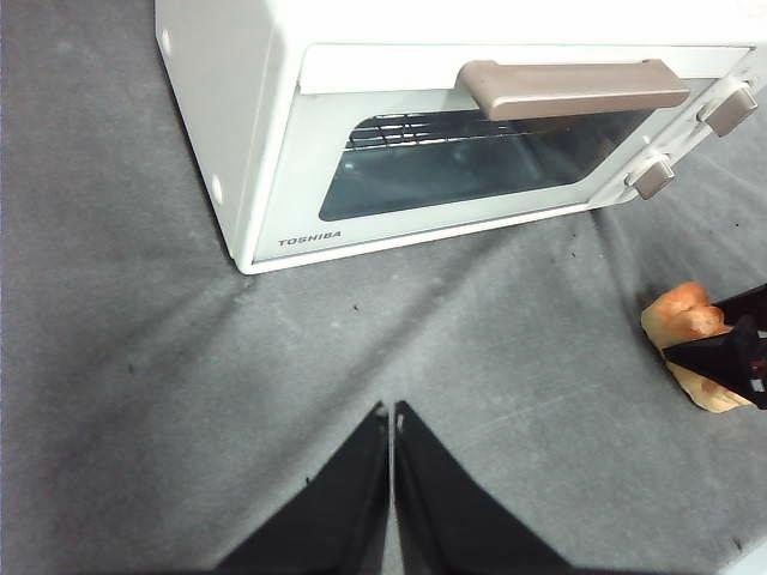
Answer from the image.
would 2.9 inches of forward travel leave the gripper short of the beige handle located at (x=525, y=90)
(Y/N) Y.
How far up or down in the gripper frame must the TCP shift to be aligned with the beige handle, in inches? Round it. Tell me briefly. Should be 3 inches up.
What direction, left or right, puts the gripper in line with the beige handle? Tell me briefly. Easy: right.
